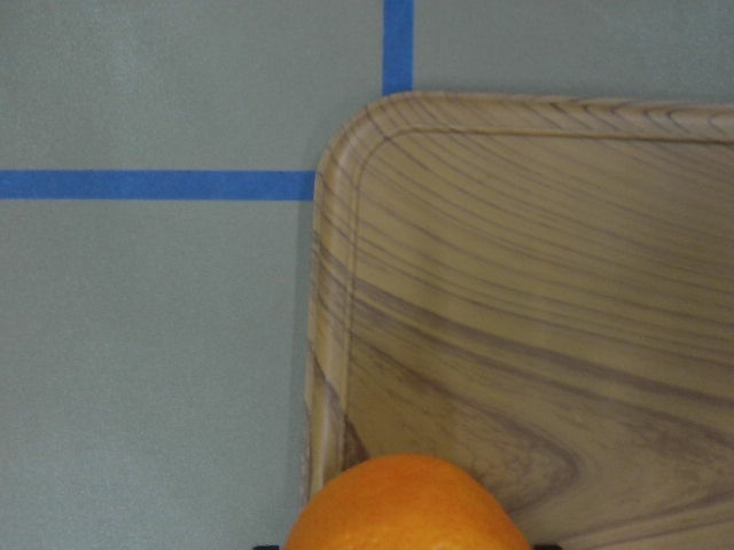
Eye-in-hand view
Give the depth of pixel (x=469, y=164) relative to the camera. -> 6.2 inches.
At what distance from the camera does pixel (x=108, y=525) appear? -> 7.0 inches.
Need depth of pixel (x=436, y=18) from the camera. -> 6.7 inches.
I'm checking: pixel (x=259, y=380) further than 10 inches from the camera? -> No.
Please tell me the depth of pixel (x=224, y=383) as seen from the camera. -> 6.9 inches.
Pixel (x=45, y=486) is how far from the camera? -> 7.0 inches.
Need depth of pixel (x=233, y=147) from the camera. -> 6.8 inches.
